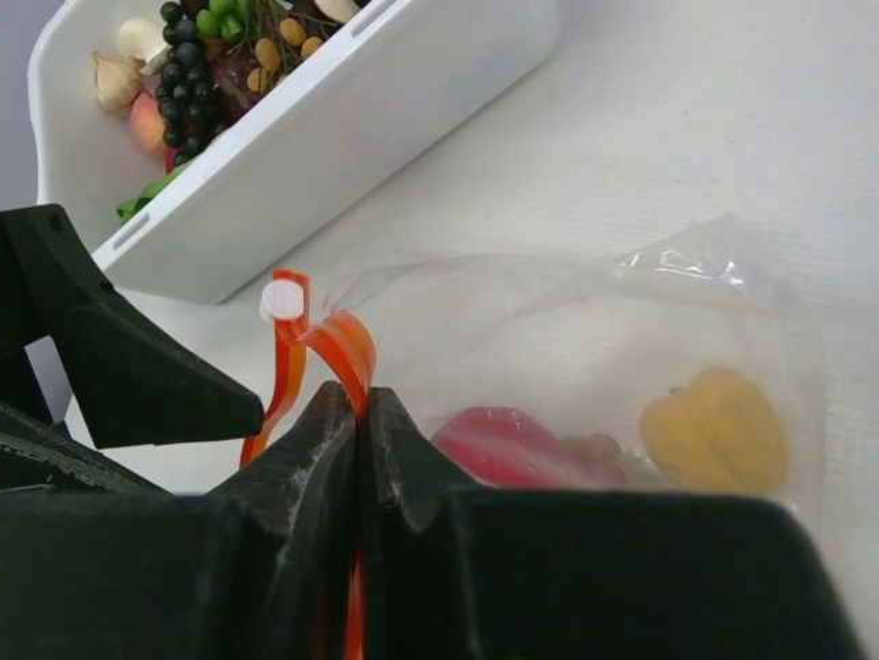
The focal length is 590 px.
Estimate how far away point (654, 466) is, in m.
0.315
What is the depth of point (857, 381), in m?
0.277
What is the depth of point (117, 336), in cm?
22.0
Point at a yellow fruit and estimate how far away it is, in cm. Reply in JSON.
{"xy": [709, 426], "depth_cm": 30.5}
